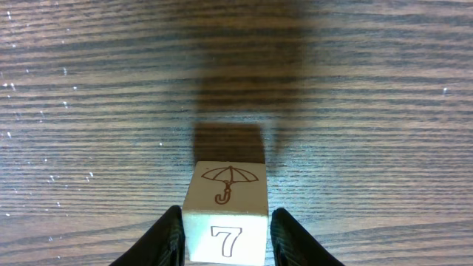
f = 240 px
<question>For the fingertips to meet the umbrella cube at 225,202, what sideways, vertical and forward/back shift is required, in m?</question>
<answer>0.003 metres to the left, 0.013 metres up, 0.005 metres back</answer>
